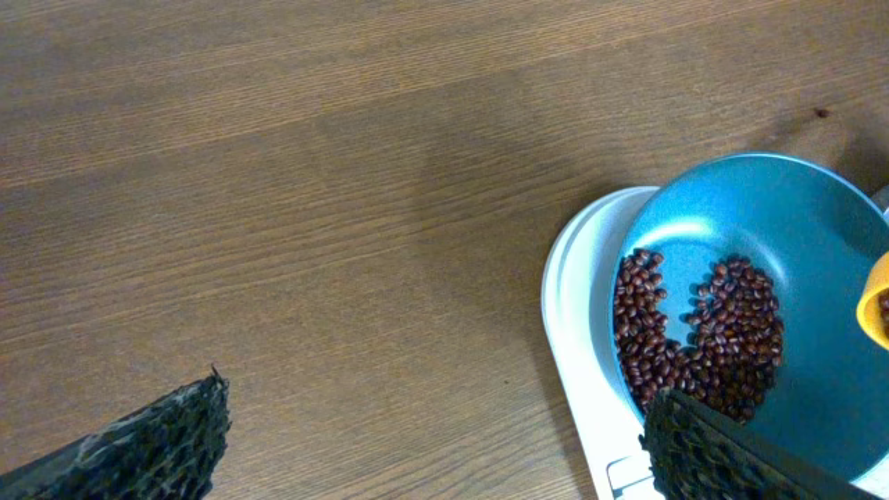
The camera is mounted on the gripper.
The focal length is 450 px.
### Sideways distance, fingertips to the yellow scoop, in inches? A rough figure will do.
Right: 7 inches.

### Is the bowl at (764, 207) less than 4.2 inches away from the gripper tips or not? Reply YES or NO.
NO.

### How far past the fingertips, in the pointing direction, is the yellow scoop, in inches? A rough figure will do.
3 inches.

